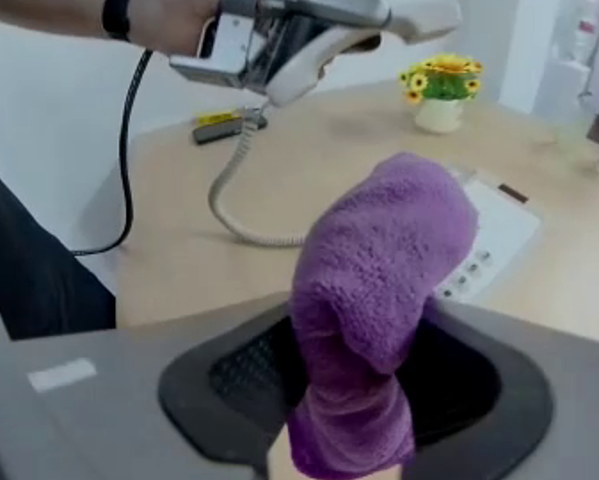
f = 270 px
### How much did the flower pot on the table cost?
I can't tell from the photo.

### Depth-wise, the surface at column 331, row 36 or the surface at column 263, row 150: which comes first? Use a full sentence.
Of the surface at column 331, row 36 and the surface at column 263, row 150, the lower depth value goes to the surface at column 331, row 36.

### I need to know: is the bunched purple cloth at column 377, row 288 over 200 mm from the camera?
no

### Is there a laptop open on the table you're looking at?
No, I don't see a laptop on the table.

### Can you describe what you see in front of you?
A bunched purple cloth is held up in front of me, above a light wooden table. Behind it, a telephone handset on a coiled cord is raised in the air near a person's arm. A small white pot of yellow flowers stands further back on the table.

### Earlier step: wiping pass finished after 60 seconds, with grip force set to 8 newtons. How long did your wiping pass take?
The wiping pass took 60 seconds.

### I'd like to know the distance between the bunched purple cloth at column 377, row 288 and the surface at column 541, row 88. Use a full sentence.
The vector from the bunched purple cloth at column 377, row 288 to the surface at column 541, row 88 has a length of 1971 mm.

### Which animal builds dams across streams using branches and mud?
Beavers build dams across streams using branches and mud.

